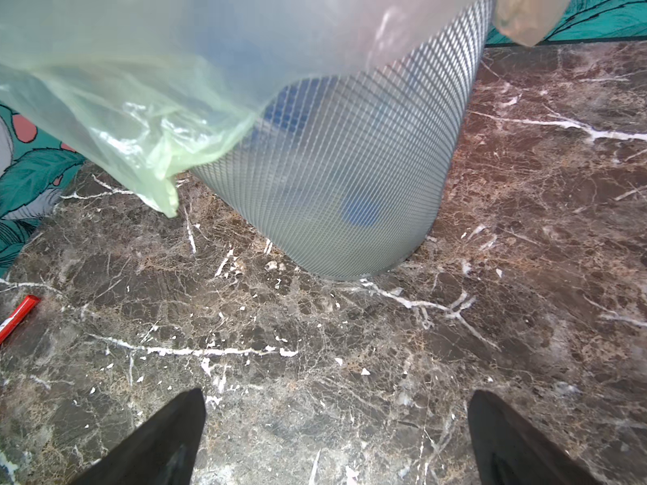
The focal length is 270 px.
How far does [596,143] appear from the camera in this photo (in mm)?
294

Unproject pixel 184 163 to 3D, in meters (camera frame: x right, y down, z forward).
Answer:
(-0.053, -0.028, 0.108)

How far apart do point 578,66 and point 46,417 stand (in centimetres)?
78.9

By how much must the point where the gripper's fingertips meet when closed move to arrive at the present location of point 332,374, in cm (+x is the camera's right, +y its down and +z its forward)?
(0.7, 7.3, 18.1)

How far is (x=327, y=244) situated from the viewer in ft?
0.730

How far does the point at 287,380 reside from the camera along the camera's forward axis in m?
0.283

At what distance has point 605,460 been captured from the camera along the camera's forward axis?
193 millimetres

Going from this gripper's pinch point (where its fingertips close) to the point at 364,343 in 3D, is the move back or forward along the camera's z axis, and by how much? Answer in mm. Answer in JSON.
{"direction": "forward", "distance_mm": 184}

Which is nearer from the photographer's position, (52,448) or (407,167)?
(407,167)

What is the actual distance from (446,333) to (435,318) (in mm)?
16

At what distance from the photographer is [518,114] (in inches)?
13.19

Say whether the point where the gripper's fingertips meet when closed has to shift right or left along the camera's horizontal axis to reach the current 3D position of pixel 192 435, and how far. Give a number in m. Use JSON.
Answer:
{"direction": "left", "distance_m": 0.045}

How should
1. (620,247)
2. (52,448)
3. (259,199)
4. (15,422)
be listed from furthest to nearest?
(15,422)
(52,448)
(620,247)
(259,199)

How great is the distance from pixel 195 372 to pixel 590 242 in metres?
0.437

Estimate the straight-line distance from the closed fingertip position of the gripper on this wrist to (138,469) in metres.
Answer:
0.054

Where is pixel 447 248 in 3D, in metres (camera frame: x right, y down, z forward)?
(0.136, 0.007, 0.293)

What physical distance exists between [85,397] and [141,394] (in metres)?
0.084

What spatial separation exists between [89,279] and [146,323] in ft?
0.489

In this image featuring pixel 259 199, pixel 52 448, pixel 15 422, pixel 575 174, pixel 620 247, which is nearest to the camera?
pixel 259 199

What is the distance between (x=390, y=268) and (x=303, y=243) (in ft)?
0.404

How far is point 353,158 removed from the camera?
0.152 meters

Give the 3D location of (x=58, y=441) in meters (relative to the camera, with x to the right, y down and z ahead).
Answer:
(-0.316, 0.223, 0.330)

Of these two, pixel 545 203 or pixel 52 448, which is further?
pixel 52 448

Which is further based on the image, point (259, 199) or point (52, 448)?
point (52, 448)

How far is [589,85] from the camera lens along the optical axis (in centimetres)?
32.4

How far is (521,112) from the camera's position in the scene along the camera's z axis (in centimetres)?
33.6

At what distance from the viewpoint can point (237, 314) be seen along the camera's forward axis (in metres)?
0.332
